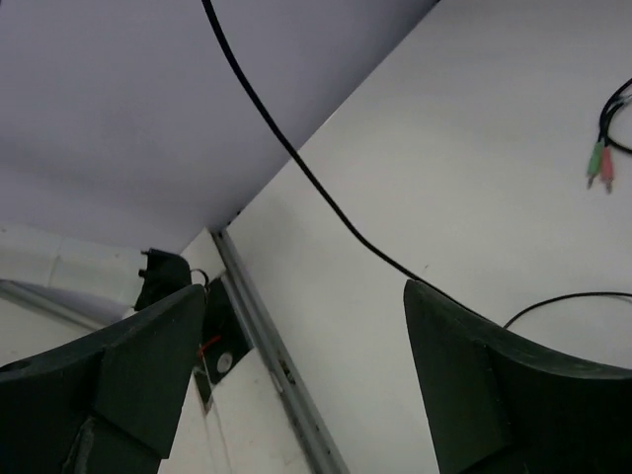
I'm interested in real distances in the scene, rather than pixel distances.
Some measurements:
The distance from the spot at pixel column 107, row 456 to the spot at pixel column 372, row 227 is 44 centimetres.
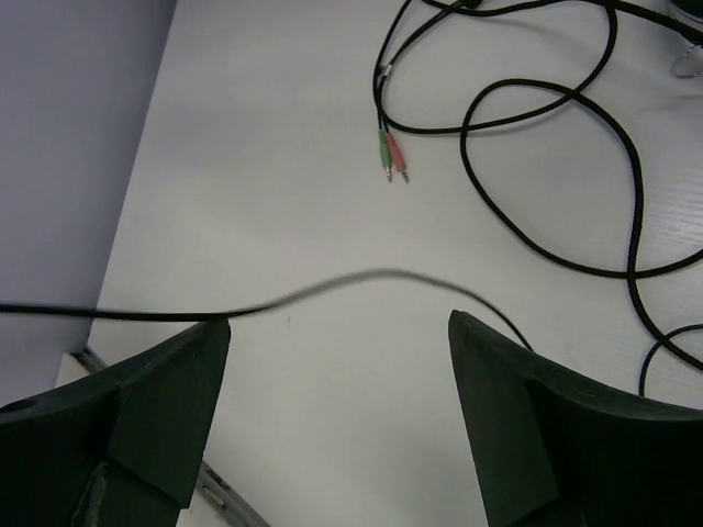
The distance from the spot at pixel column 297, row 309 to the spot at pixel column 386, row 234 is 12 centimetres.
